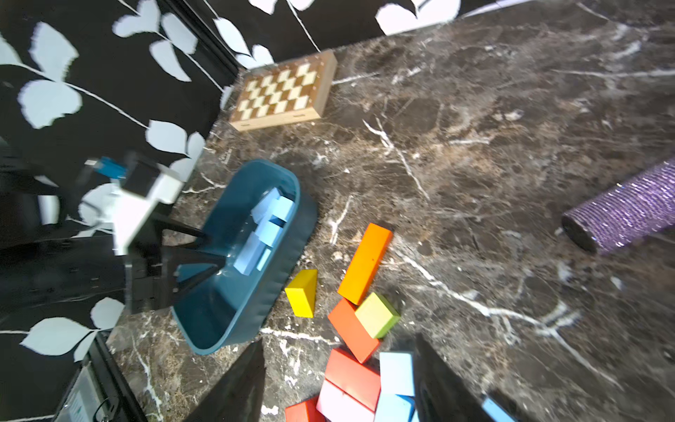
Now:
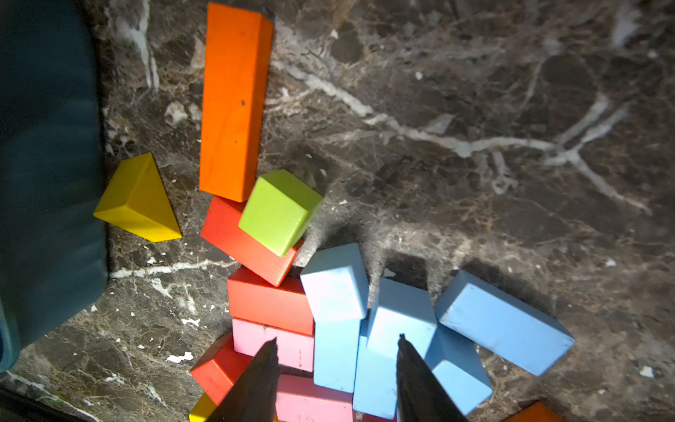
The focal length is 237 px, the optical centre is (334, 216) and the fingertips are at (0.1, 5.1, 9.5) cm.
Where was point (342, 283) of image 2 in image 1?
[405, 374]
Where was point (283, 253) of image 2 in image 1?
[374, 338]
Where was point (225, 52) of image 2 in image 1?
[371, 239]
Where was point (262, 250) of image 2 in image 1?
[363, 333]
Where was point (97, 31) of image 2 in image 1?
[318, 219]
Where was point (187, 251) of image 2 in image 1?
[311, 327]
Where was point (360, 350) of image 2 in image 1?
out of view
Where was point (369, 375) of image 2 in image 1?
out of view
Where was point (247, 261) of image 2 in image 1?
[348, 341]
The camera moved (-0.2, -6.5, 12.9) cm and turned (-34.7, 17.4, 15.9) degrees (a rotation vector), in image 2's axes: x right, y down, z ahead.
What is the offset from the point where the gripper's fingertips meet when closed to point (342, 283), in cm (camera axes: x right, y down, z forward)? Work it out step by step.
Same point in image 1: (405, 374)
Lens distortion: small, but non-square pixels can throw off triangulation
Depth by eye ≈ 12.3 cm
Right of the camera ≈ 0.4 cm
Down from the camera ≈ 3.2 cm
From the fingertips = (right, down, depth) − fingertips = (0.4, 3.2, 12.3) − (0.1, 5.1, 9.5) = (0.3, -1.9, 2.8) cm
Between the fingers? no
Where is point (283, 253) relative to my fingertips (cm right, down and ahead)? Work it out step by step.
Same point in image 1: (374, 338)
Lens distortion: small, but non-square pixels can throw off triangulation
Depth by eye ≈ 12.6 cm
Right of the camera ≈ -2.7 cm
Down from the camera ≈ 1.8 cm
From the fingertips = (right, down, depth) − fingertips = (-2.7, 1.8, 12.6) − (0.1, 5.1, 9.5) = (-2.8, -3.3, 3.1) cm
Between the fingers? no
